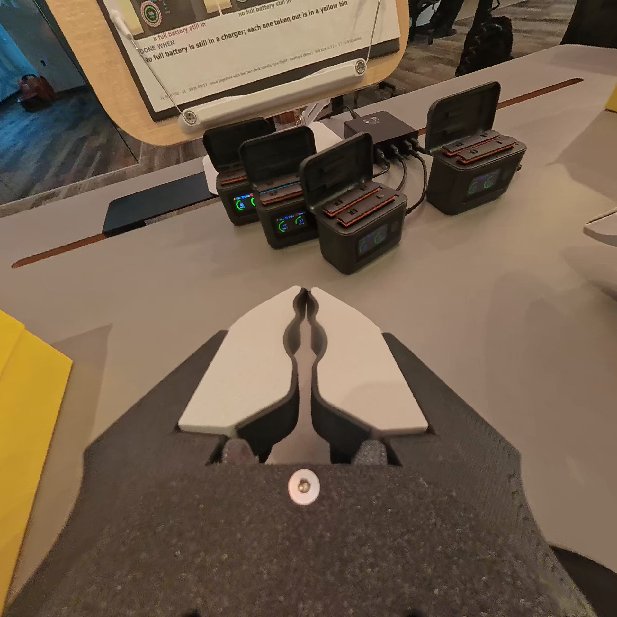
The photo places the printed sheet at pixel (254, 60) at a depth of 26.7 cm.
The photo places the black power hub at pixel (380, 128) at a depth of 37.0 cm.
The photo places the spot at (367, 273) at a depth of 24.6 cm.
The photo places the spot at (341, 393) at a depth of 7.2 cm.
